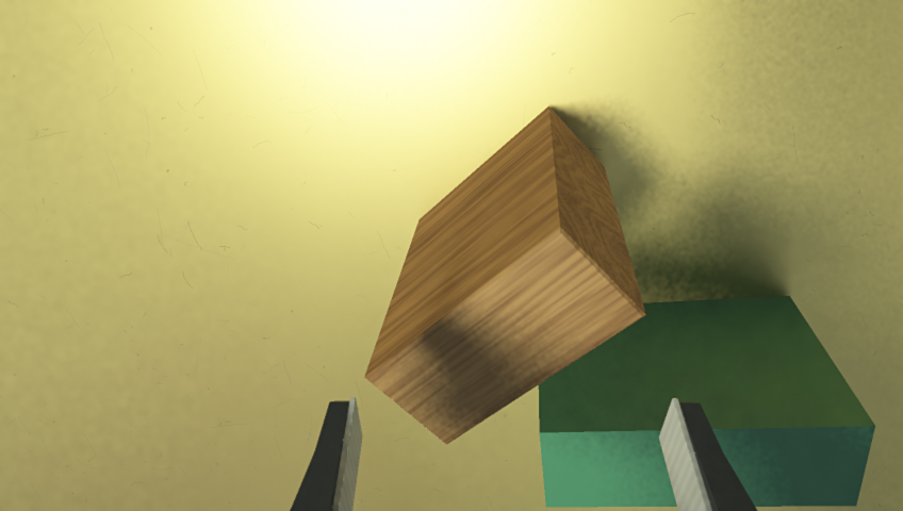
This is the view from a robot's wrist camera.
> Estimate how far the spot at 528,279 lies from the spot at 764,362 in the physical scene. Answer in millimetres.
about 127 millimeters
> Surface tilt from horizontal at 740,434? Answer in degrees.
about 0 deg
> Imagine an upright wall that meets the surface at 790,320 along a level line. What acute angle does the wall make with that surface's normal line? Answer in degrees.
about 90 deg
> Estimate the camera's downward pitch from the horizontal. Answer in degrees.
about 60 deg
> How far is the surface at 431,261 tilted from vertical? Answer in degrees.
about 0 deg
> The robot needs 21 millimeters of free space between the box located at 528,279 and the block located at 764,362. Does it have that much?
yes
